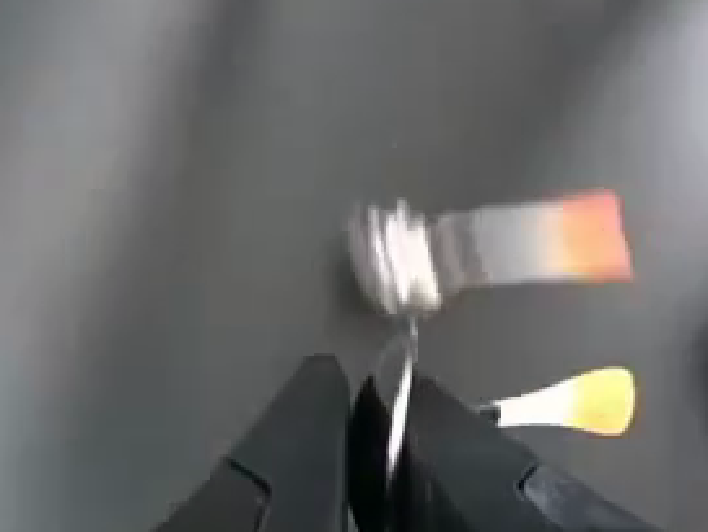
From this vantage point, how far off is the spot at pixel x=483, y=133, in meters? Approximately 0.507 meters.
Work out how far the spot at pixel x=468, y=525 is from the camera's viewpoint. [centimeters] Maybe 6.6 centimeters.
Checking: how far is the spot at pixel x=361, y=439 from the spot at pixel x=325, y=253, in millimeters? The distance is about 342 millimeters.
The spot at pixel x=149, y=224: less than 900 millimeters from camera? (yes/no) yes
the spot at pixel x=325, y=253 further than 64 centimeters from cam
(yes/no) no
